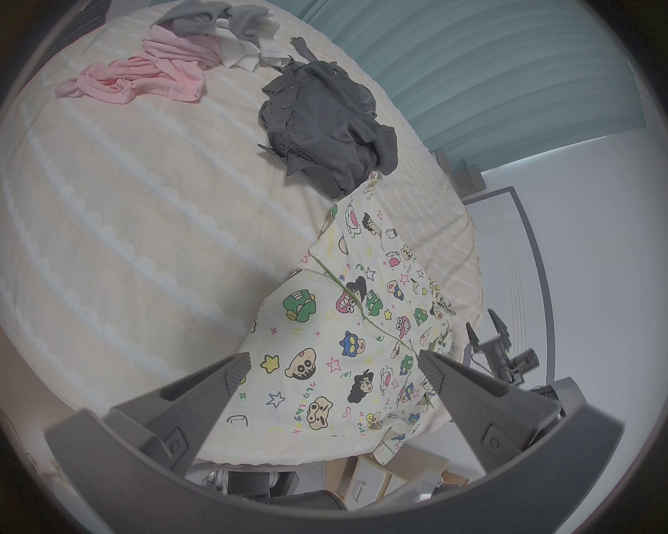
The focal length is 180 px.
the point at (x=235, y=156) vs the point at (x=390, y=105) closest: point at (x=235, y=156)
camera range to the point at (x=375, y=323) (inches): 12.3
the point at (x=276, y=326) camera range (inches): 7.9
estimated depth of the point at (x=318, y=132) (inches): 8.1
the point at (x=428, y=308) depth value (inches): 17.1
range the point at (x=337, y=409) to the point at (x=428, y=308) (inches): 13.2
